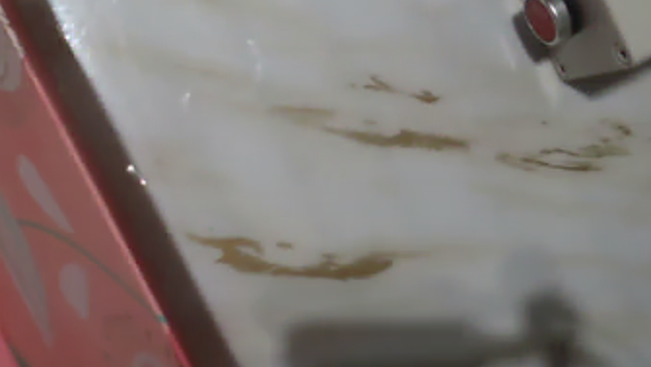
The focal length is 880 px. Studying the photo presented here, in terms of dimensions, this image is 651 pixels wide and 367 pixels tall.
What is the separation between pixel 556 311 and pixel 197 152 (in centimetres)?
21.3

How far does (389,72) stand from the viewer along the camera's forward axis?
47.0 centimetres

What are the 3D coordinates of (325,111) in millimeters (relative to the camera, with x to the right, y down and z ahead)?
(0, -38, 463)

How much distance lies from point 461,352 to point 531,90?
0.476ft

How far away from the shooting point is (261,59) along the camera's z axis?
0.456 metres

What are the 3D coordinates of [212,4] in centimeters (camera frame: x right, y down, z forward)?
(-5.8, -9.2, 45.0)

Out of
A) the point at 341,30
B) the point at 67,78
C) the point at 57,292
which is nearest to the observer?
the point at 57,292

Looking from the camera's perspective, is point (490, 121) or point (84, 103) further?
point (490, 121)

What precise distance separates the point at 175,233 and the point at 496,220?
0.563 feet

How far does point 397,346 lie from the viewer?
1.556 ft

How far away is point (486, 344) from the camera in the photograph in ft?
1.589

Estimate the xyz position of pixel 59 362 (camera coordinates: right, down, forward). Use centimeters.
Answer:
(-10.8, 7.3, 34.7)

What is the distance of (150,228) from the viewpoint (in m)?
0.446

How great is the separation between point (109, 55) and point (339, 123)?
12.4 cm

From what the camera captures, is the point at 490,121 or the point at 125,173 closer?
the point at 125,173

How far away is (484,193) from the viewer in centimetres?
48.2

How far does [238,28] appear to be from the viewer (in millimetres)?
453

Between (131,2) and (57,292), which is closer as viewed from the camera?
(57,292)

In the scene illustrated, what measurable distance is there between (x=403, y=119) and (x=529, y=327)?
0.132m

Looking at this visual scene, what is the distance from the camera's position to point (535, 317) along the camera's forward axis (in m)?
0.490

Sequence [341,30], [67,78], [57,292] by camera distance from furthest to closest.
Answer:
1. [341,30]
2. [67,78]
3. [57,292]

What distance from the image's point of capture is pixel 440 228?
478 millimetres

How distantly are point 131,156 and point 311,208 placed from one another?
0.322ft
